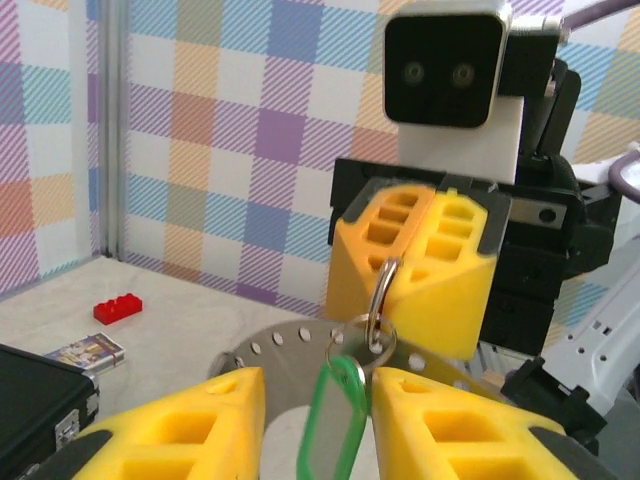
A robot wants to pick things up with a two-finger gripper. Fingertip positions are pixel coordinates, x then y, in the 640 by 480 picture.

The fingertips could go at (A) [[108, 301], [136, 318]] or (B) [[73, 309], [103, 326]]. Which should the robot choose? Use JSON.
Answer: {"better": "A", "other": "misses"}

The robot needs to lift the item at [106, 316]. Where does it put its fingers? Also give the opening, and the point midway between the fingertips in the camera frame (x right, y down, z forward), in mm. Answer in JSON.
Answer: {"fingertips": [[86, 314], [147, 307]], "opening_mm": 87, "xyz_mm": [-310, 110, 616]}

